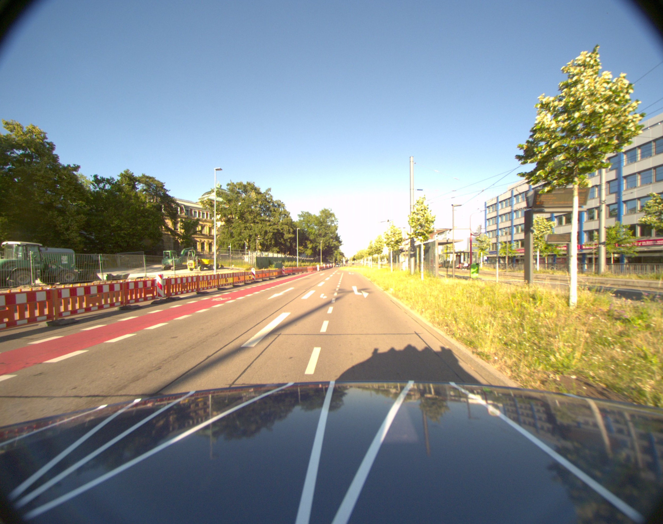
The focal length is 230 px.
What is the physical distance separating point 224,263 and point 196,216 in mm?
48972

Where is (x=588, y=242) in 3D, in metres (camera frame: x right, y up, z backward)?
(39.83, 3.45, -36.32)

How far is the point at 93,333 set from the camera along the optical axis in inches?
247

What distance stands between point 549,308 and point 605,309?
2.79ft

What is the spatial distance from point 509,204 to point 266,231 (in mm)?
57892

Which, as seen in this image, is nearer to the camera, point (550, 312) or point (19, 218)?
point (550, 312)

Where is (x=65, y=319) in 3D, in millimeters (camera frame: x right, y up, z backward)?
(-8126, -1673, -7085)

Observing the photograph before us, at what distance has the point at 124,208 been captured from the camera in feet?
114

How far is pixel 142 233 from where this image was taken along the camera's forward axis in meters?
34.6

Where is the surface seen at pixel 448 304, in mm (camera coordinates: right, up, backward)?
(3734, -1306, -7547)

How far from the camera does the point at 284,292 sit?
13.8 m

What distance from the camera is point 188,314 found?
8390mm

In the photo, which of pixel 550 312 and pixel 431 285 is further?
pixel 431 285

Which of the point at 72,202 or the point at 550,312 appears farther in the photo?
the point at 72,202

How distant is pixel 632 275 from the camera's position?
1587cm

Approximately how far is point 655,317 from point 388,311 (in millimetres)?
5509

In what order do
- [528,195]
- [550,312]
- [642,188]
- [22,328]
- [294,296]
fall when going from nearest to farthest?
[550,312]
[22,328]
[528,195]
[294,296]
[642,188]

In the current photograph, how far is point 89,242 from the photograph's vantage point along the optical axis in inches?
1249

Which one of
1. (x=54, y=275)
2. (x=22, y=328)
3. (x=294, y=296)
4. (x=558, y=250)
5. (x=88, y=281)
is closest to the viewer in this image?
(x=22, y=328)

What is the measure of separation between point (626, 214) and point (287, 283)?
4543 cm

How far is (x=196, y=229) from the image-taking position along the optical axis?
218 feet

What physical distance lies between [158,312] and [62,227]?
32337 mm

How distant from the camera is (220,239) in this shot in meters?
66.4
